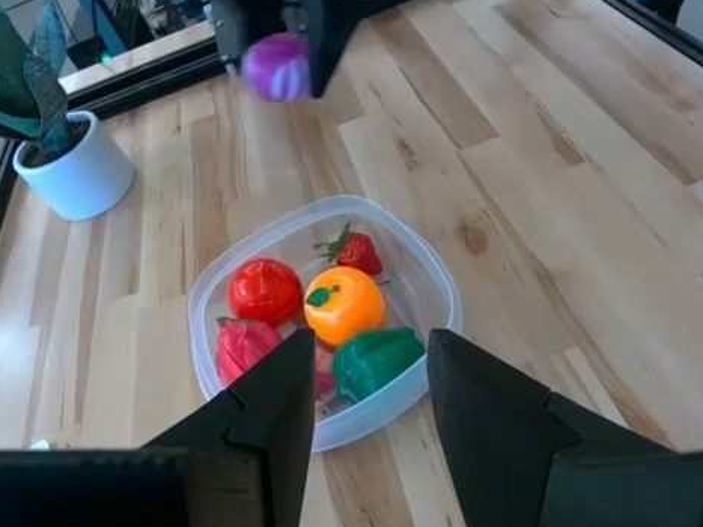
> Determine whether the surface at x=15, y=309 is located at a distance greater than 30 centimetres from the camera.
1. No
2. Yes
2.
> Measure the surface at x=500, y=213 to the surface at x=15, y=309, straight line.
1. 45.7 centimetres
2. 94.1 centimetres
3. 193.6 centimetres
1.
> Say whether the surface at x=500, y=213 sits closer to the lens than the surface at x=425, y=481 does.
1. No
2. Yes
1.
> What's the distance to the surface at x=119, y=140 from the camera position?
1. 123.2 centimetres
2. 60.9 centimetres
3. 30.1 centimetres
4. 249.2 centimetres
2.
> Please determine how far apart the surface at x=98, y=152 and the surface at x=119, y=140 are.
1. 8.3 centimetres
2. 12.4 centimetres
2.
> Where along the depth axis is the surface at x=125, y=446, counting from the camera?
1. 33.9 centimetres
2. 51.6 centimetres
1.
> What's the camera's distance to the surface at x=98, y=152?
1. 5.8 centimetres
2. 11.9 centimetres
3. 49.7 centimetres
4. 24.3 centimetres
3.
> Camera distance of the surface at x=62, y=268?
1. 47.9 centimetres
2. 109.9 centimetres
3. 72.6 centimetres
1.
